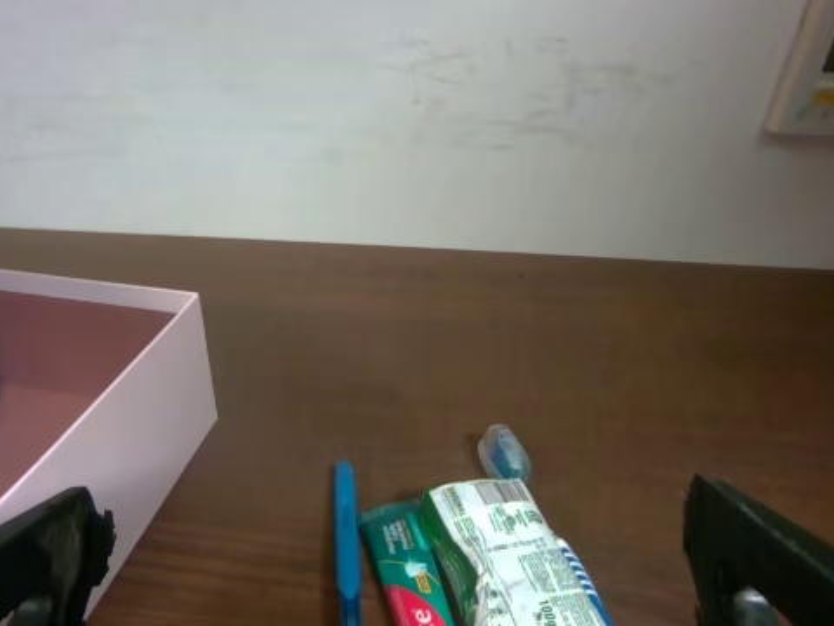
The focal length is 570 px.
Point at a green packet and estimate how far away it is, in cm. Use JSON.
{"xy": [516, 574], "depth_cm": 23.9}
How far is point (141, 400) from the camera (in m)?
0.27
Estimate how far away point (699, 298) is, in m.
0.54
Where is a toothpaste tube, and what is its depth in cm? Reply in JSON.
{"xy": [397, 541], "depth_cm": 27.4}
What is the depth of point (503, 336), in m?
0.47
